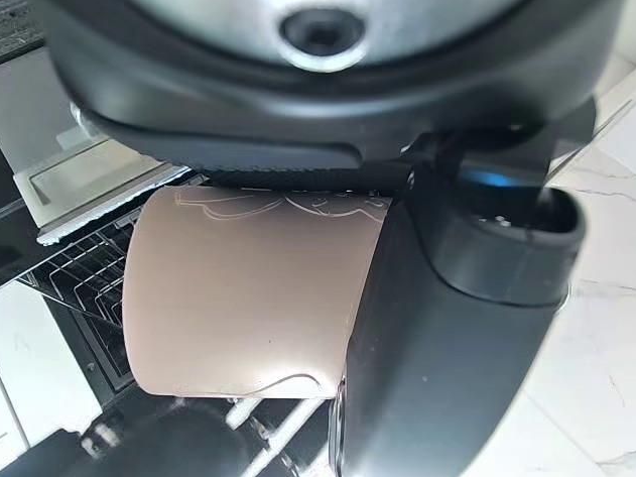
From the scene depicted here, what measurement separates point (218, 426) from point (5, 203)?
283 millimetres

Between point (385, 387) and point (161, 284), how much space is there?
8.0 centimetres

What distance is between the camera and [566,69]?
1.77 inches

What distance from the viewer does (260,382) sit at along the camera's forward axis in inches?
4.27

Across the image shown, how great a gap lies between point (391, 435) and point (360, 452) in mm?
13

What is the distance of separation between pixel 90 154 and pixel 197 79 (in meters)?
0.302

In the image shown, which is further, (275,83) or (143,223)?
(143,223)

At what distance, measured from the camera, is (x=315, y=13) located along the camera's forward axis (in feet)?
0.142

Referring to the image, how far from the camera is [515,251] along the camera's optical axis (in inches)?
1.86

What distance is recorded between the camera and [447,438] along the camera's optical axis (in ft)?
0.224

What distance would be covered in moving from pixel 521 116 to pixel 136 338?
0.421 feet

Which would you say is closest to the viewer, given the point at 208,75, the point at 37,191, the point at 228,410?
the point at 208,75

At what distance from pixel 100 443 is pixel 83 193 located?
0.701ft

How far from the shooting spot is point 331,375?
0.318ft

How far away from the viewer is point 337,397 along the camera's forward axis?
9.4 centimetres

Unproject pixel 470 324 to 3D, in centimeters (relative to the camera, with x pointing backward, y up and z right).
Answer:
(-5.5, -1.6, 2.9)

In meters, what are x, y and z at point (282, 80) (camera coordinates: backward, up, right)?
(-0.048, 0.024, -0.005)

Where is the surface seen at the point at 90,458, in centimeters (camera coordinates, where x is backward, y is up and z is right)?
(-12.1, -8.8, -9.1)

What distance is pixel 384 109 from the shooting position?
0.050 metres

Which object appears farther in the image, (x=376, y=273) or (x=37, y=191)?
(x=37, y=191)

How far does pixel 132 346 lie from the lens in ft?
0.365

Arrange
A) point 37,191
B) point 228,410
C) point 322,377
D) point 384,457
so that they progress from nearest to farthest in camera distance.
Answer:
point 384,457 < point 322,377 < point 228,410 < point 37,191

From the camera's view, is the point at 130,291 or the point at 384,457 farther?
the point at 130,291
